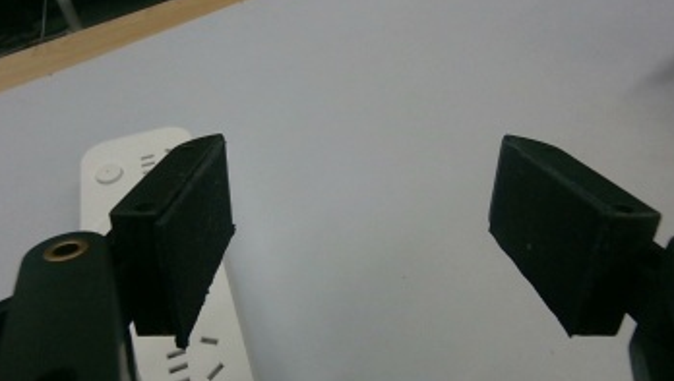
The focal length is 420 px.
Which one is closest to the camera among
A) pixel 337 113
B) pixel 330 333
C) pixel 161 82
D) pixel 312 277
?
pixel 330 333

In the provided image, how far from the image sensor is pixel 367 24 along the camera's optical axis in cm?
42.7

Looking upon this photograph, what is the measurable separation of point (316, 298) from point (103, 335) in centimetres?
18.3

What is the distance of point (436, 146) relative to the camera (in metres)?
0.310

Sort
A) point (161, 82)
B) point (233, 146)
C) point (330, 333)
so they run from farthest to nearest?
1. point (161, 82)
2. point (233, 146)
3. point (330, 333)

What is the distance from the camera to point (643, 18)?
43.4 cm

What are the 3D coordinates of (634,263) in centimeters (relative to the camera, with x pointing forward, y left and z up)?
(7.5, -5.2, -1.3)

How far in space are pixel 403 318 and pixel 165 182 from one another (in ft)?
0.567

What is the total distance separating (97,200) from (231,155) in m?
0.096

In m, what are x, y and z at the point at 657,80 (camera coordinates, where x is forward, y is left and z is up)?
(0.362, -0.277, 0.096)

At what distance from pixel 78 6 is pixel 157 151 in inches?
72.19

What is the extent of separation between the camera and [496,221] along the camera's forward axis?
10.6 centimetres

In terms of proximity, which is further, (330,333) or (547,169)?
(330,333)

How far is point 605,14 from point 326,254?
413 millimetres

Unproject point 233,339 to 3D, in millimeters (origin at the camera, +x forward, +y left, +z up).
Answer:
(183, 45, -65)

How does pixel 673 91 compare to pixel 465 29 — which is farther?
pixel 465 29

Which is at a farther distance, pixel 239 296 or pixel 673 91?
pixel 673 91

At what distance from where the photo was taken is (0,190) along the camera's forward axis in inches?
10.92

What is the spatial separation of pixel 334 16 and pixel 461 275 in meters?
0.313

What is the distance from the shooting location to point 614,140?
313 millimetres

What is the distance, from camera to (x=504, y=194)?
10.2 cm

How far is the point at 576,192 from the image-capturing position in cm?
7.9

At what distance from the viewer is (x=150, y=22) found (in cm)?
45.5
